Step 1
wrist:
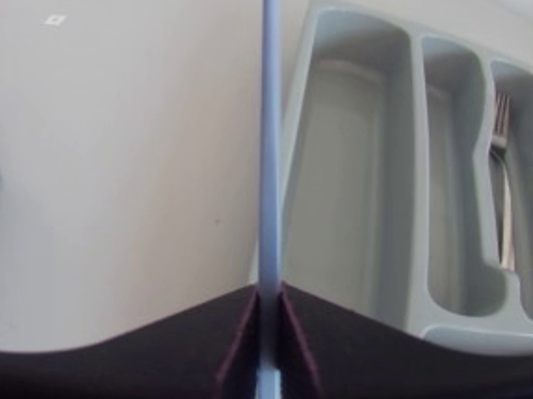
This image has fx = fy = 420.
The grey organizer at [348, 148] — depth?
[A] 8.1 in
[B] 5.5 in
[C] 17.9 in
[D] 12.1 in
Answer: D
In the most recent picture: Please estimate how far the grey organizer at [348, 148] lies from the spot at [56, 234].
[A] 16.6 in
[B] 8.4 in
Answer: B
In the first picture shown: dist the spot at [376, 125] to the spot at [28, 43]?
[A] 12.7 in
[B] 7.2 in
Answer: A
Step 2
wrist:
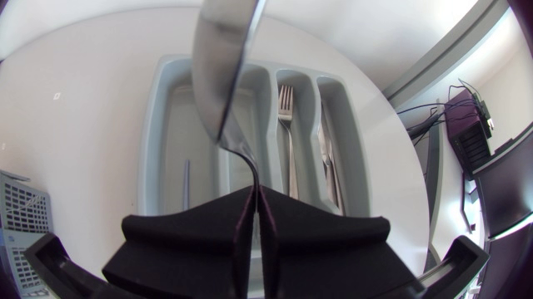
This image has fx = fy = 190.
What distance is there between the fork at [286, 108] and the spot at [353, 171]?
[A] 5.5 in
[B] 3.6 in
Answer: A
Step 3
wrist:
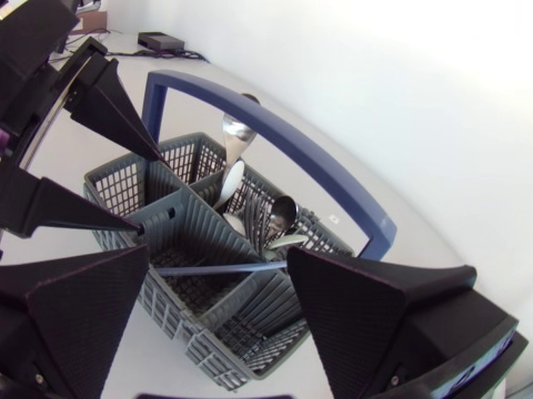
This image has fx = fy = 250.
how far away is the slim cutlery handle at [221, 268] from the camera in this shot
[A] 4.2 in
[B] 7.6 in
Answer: B
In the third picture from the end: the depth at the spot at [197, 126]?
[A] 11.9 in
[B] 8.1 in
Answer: A
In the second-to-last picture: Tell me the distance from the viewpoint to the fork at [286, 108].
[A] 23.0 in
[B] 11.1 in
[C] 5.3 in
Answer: B
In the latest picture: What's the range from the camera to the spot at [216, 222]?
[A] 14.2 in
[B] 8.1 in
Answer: B
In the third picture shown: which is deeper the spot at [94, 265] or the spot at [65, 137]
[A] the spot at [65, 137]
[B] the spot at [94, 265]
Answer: A
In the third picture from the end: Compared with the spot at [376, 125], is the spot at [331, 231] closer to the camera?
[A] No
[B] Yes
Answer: B
